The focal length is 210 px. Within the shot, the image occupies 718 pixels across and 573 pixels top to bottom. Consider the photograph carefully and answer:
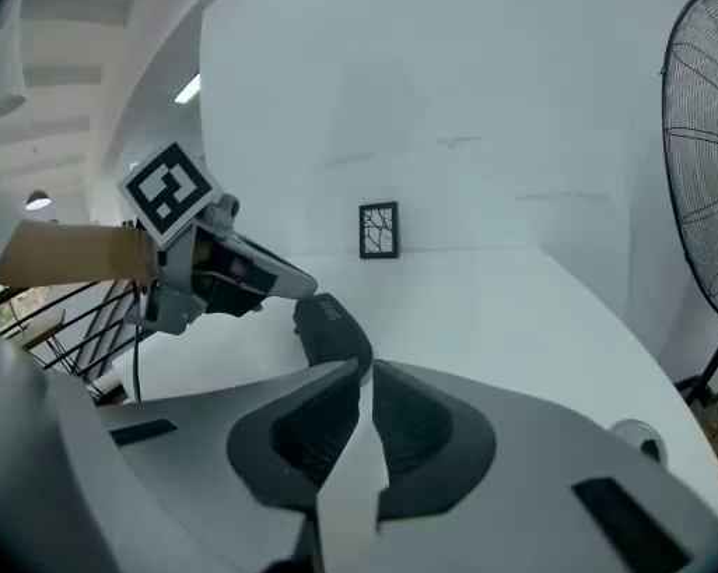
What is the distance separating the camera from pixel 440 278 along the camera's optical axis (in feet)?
1.331

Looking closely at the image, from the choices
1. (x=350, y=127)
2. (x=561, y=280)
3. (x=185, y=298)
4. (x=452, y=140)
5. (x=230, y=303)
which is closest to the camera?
(x=185, y=298)

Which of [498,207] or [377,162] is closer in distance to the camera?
[498,207]

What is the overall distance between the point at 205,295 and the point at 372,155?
517mm

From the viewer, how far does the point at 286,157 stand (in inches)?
23.19

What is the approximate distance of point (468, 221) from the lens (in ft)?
1.584

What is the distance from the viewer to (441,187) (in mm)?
472

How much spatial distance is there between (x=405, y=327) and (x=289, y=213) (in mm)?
580

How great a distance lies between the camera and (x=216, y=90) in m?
0.559

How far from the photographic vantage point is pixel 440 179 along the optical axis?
46.4 cm

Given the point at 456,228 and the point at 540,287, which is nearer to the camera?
the point at 540,287

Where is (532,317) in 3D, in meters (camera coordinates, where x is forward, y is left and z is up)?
(0.243, -0.239, -0.050)

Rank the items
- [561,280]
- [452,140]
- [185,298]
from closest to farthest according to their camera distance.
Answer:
[185,298] → [561,280] → [452,140]

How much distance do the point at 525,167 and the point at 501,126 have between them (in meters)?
0.114

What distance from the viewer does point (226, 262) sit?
16.0 cm

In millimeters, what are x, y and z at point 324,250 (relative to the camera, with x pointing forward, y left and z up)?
(689, 117, 117)

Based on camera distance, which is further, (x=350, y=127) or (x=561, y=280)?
(x=350, y=127)

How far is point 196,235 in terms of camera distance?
0.443 feet

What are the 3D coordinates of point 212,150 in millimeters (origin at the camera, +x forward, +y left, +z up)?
(693, 646, 565)

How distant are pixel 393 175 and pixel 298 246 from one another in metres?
0.406

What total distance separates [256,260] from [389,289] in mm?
278

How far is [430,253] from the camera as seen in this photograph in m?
0.542

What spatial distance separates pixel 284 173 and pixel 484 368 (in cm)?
72.8
